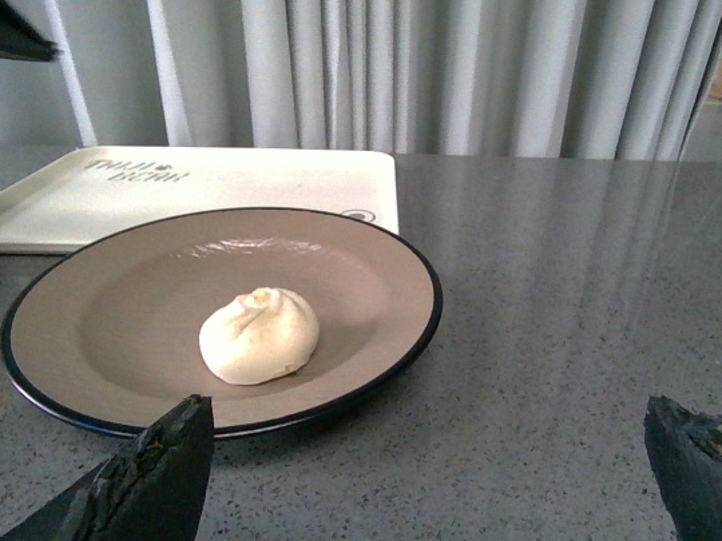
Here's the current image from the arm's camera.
Is the camera more than 200 mm away from the plate at (107,326)? Answer in JSON.
=> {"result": true}
Am I right that the tray at (214,181) is closer to the camera than the bun at (260,334), or not? Answer in JSON.
=> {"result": false}
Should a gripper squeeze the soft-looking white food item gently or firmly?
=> Gently
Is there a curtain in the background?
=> Yes, a pleated one.
Can you tell if the grey speckled table at (588,313) is closer to the camera than the surface at (587,206)? Answer in JSON.
=> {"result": true}
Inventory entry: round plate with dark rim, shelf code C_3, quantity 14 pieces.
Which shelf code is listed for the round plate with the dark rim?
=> The listed shelf code is C_3.
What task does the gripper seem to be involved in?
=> It seems to be picking up a bun from a plate or placing one there.
